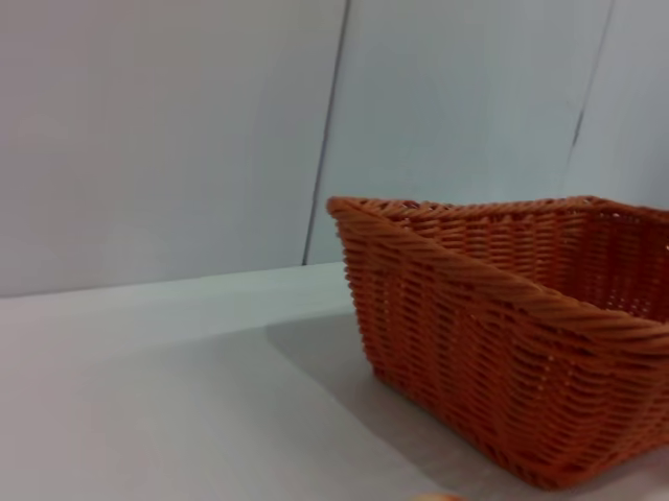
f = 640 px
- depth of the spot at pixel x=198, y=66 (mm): 500
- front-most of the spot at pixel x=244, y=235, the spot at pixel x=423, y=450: spot at pixel x=423, y=450
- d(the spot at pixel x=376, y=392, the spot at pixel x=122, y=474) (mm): 179
